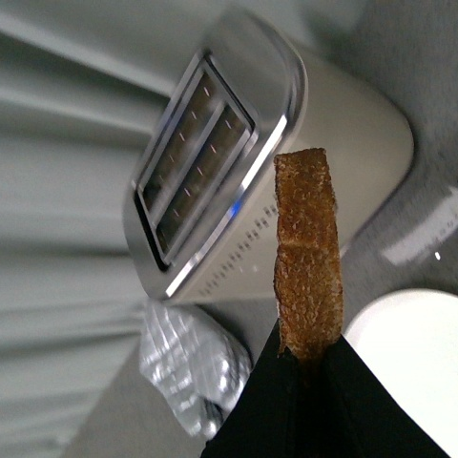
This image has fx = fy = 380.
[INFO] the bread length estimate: 50 millimetres
